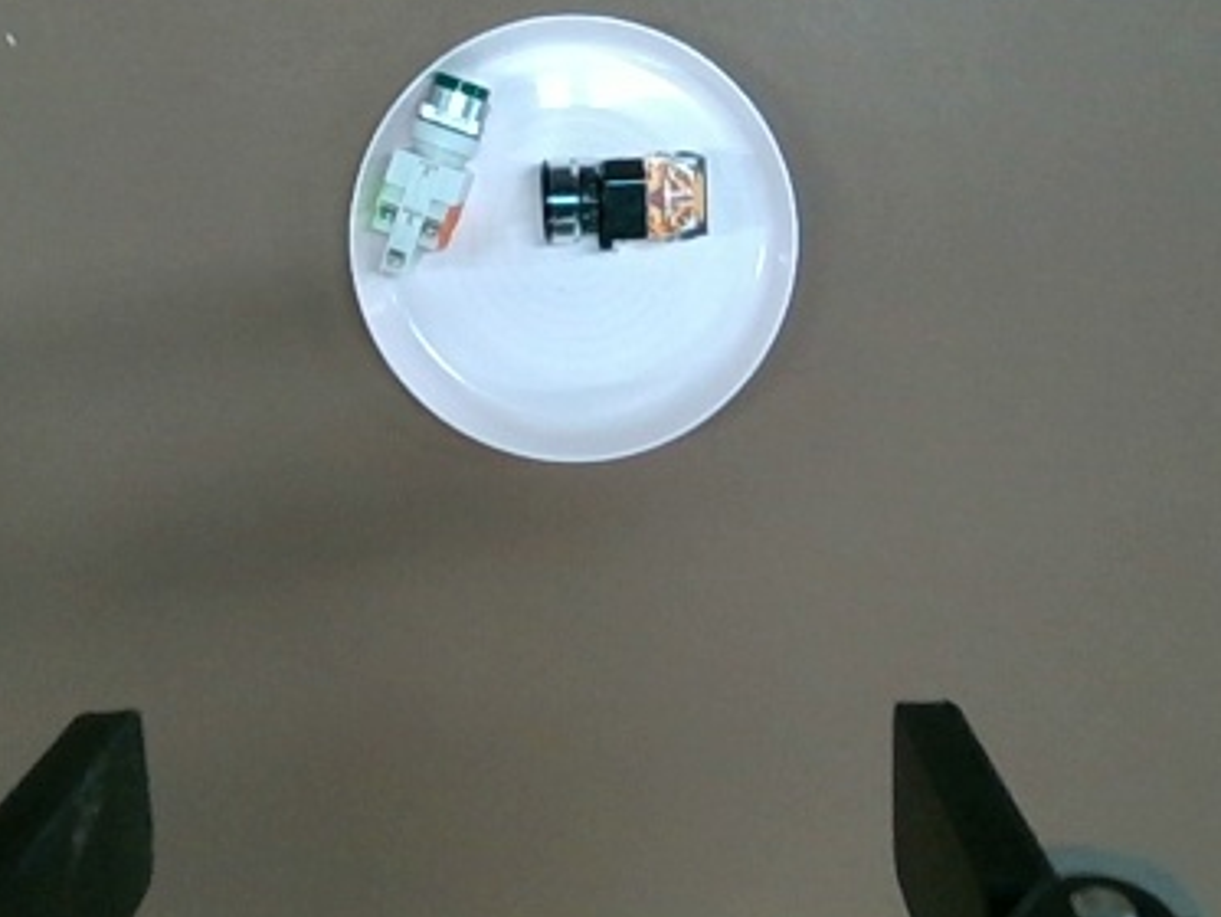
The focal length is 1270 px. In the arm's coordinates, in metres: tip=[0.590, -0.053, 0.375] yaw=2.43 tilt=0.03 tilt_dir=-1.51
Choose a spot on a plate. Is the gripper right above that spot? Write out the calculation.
Plate: pixel (548, 348)
Going straight down, the gripper lands at: (588, 326)
Gap right in the picture ≈ -0.018 m
Gap up in the picture ≈ -0.010 m
Picture right, in the arm's axes = (cos(yaw), sin(yaw)) = (cos(2.43), sin(2.43)) = (-0.757, 0.653)
Picture up, in the arm's axes = (-sin(yaw), cos(yaw)) = (-0.653, -0.757)
Move = gap right × picture right + gap up × picture up = -0.018 × (-0.757, 0.653) + (-0.010) × (-0.653, -0.757) = (0.020, -0.004) m
New position = tip + move = (0.590, -0.053) + (0.020, -0.004) = (0.610, -0.057) m
Distance to move = √(0.020² + (-0.004)²) = 0.02040 m
Lined up (within 0.02 m)? 0.02040 ≥ 0.02, so no
